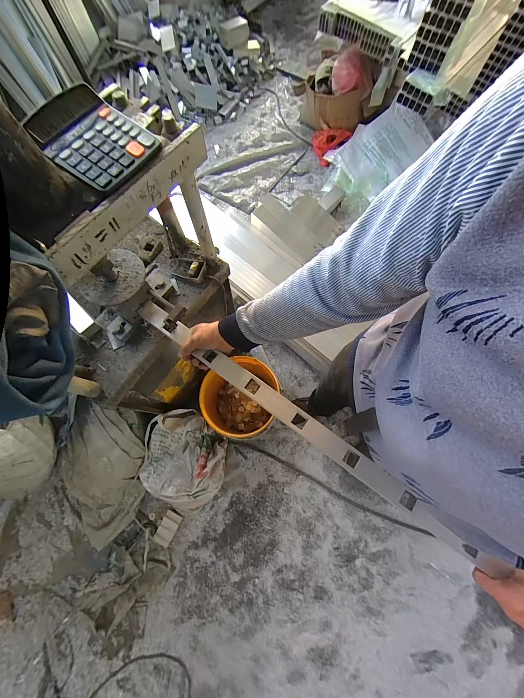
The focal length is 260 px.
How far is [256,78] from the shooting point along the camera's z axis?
192.2 centimetres

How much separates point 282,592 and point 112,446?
0.885m

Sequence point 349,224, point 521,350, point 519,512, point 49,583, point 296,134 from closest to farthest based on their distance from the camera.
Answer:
point 521,350 → point 519,512 → point 49,583 → point 349,224 → point 296,134

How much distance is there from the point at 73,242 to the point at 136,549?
47.98 inches

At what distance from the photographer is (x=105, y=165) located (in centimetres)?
34.4

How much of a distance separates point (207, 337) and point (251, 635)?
1220 millimetres

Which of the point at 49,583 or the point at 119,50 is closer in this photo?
the point at 49,583

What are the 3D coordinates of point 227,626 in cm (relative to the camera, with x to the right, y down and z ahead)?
(-13.3, 108.3, 101.7)

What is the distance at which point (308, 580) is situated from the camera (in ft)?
3.448

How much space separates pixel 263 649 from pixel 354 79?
2.763 metres

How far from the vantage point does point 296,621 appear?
1008mm

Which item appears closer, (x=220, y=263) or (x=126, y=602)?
(x=220, y=263)

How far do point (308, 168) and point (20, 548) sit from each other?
238.9cm

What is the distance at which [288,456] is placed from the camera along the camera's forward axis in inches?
47.82

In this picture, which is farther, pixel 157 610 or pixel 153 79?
pixel 153 79

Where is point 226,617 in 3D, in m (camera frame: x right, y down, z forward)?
(-0.139, 1.055, 1.024)

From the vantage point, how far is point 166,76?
1.735 m

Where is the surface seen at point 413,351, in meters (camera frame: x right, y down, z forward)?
(0.194, 0.003, 0.335)

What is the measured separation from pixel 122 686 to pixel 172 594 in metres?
0.311

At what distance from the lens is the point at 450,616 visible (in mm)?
1023

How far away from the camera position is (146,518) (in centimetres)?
112.1

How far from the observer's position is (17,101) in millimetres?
1542

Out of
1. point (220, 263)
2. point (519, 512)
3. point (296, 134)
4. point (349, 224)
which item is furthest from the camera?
point (296, 134)
